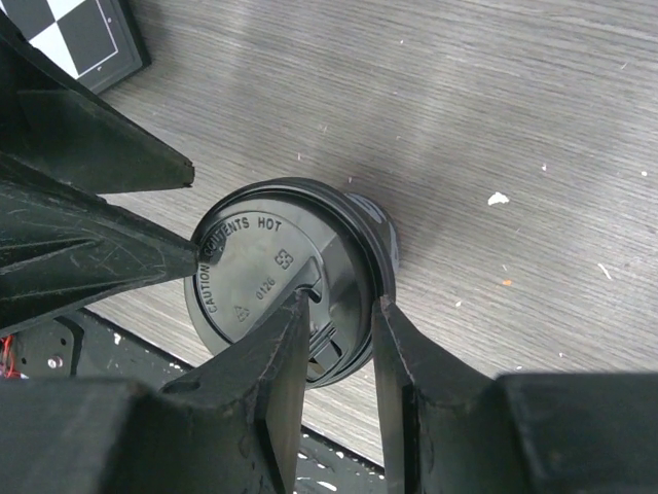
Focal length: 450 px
Q1. Estimate the distance between the camera and point (290, 203). Tell me briefly.
A1. Around 15 cm.

Q2. Which is the more distant of point (514, 347) and point (422, 369)? Tell me briefly.
A2. Point (514, 347) is the farther one.

Q3. For this photo, is point (400, 337) or point (177, 356) closer to the camera? Tell me briefly.
A3. Point (400, 337), I think.

Q4. Please report the distance between the lens and point (606, 232). Tell me briefly.
A4. Approximately 22 cm.

Q5. Give me the range from the camera to point (397, 177). Tell me briefly.
A5. Point (397, 177) sits about 25 cm away.

